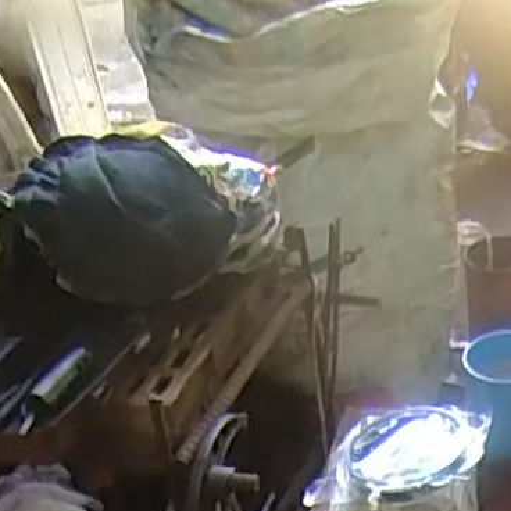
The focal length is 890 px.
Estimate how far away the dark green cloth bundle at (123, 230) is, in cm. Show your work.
Endpoints: (16, 216), (234, 216)
Real size ~ 17.8 cm
Size in pixels = 234 - 16 = 218 px
Distance = focal length * real size / size in pixels = 890 * 17.8 / 218 = 72.7 cm
